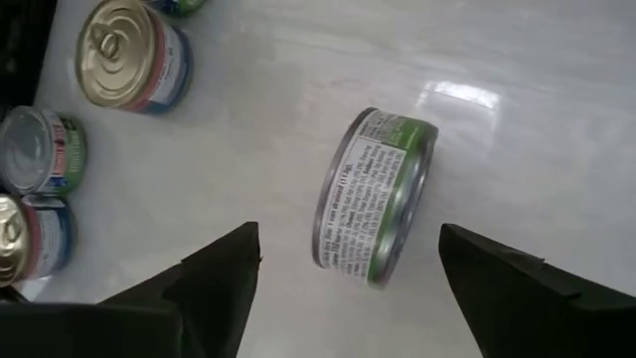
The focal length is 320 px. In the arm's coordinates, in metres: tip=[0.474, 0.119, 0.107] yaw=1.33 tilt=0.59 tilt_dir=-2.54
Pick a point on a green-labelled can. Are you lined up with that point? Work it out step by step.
Green-labelled can: at (376, 199)
Where the gripper would land: (374, 226)
Offset right in the picture ≈ 0.001 m
Offset up in the picture ≈ 0.010 m
Picture right, in the arm's axes = (cos(yaw), sin(yaw)) = (cos(1.33), sin(1.33)) = (0.238, 0.971)
Picture up, in the arm's axes = (-sin(yaw), cos(yaw)) = (-0.971, 0.238)
Move = offset right · picture right + offset up · picture up = 0.001 · (0.238, 0.971) + 0.010 · (-0.971, 0.238) = (-0.009, 0.003) m
New position = tip + move = (0.474, 0.119) + (-0.009, 0.003) = (0.465, 0.122) m
Length of the move = √((-0.009)² + 0.003²) = 0.009 m
Lined up (within 0.02 m)? 0.009 < 0.02, so yes
